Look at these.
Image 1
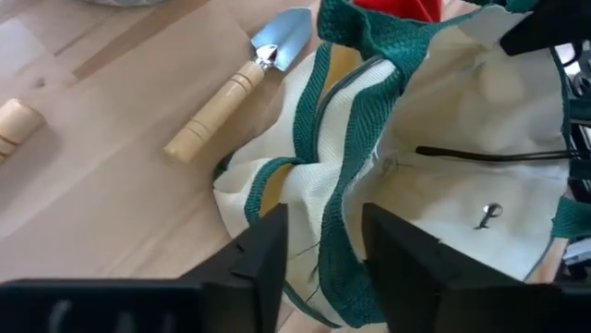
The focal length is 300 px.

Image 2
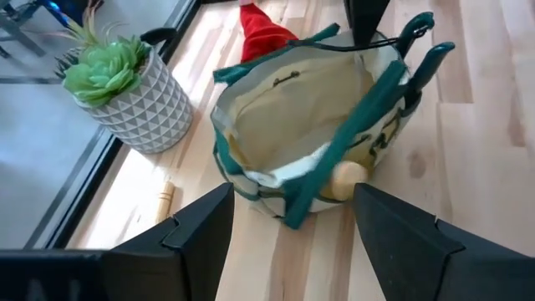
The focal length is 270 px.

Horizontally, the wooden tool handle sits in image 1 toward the left.
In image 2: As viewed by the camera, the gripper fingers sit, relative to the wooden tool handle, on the left.
